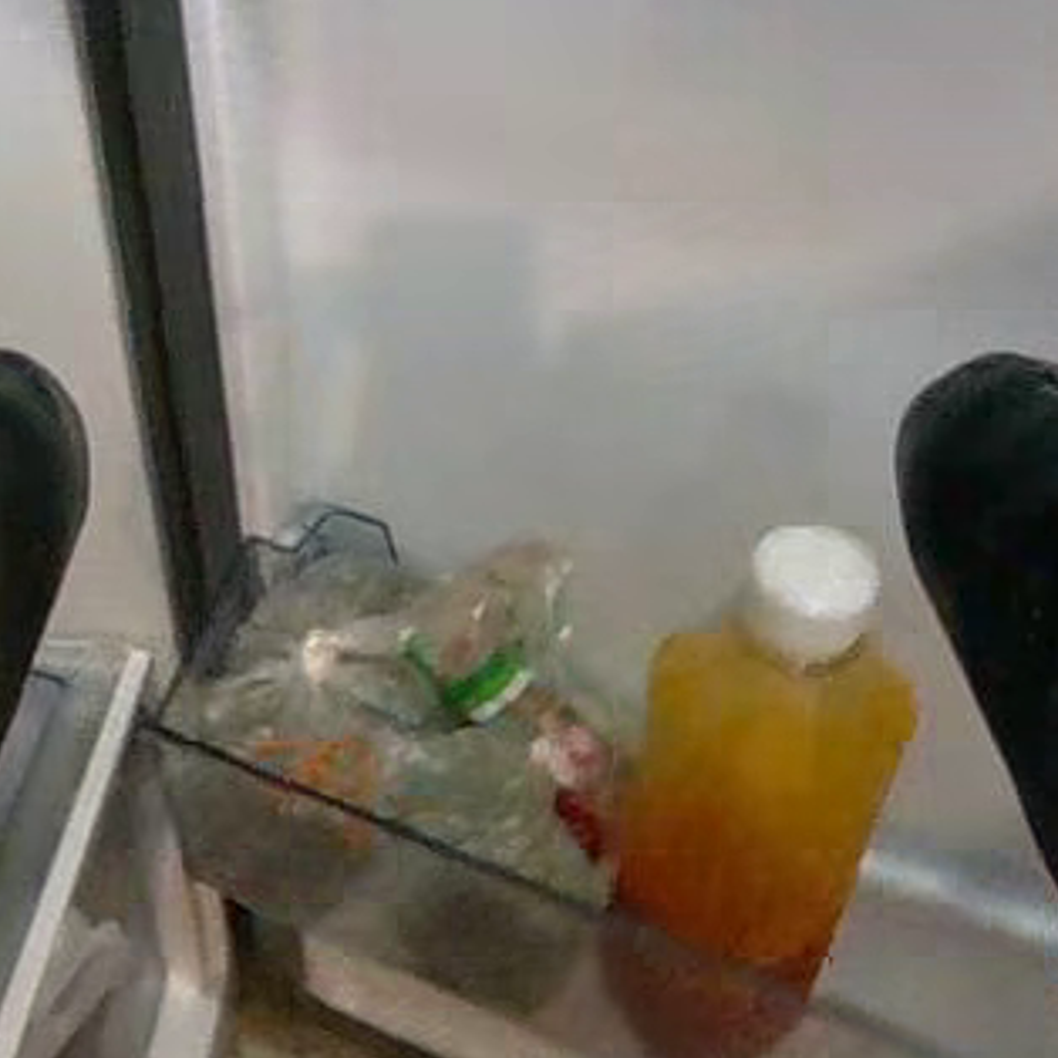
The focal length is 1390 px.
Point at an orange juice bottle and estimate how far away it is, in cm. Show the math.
Pixel: (776, 716)
Opposite edges: (642, 756), (865, 841)
Size in the image = sqrt((865 - 642)^2 + (841 - 756)^2) = 239 px
True size ≈ 6.0 cm
Depth = focal length * true size / size in the image = 1390 * 6.0 / 239 = 34.9 cm
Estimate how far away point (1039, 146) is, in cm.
32.9
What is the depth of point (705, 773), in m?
0.352
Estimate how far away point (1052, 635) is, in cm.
8.2
